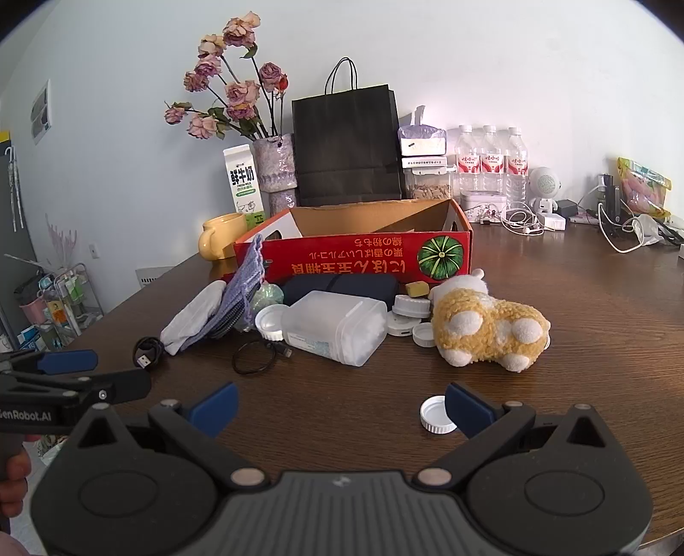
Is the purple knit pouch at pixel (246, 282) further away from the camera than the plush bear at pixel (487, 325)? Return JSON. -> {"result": true}
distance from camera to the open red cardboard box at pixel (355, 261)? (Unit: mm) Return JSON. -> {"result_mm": 408}
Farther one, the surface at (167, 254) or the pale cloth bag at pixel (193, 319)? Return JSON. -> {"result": "surface at (167, 254)"}
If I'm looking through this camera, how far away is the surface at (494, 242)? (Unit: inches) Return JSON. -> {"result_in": 20.6}
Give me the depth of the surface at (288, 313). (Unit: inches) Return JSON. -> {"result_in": 11.9}
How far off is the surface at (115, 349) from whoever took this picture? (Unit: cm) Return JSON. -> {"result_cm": 35.5}
